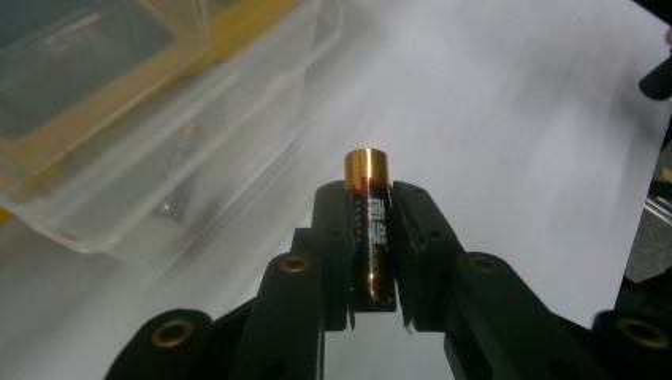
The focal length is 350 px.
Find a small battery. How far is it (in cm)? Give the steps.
Position in the image: (366, 184)
Edge pixels: (365, 149), (374, 310)
Size in the image = √((374 - 365)² + (310 - 149)²) = 161 px
Physical size ≈ 4.5 cm
Distance = focal length × physical size / size in the image = 350 × 4.5 / 161 = 9.8 cm
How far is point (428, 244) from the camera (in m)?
0.066
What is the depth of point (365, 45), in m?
0.262
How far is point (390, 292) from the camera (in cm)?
8.2
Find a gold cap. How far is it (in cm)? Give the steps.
Position in the image: (365, 160)
Edge pixels: (346, 169), (385, 169)
Size in the image = 385 - 346 = 39 px
Physical size ≈ 1.1 cm
Distance = focal length × physical size / size in the image = 350 × 1.1 / 39 = 9.9 cm
